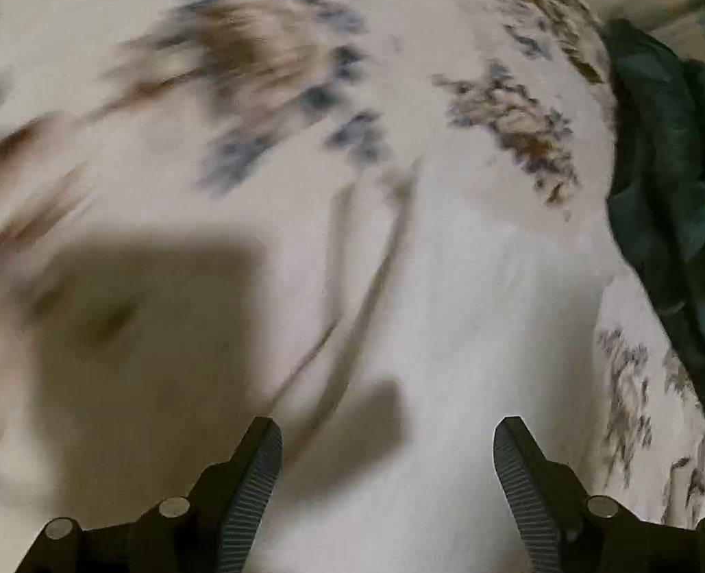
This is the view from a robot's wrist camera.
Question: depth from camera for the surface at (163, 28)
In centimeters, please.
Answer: 20.1 cm

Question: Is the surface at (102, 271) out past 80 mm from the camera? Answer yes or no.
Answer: yes

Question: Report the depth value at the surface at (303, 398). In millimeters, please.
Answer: 196 mm

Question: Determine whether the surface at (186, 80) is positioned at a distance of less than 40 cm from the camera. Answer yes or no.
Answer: yes

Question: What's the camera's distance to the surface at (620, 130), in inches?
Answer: 25.1 in

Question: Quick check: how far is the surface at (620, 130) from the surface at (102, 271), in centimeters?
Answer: 82.7 cm

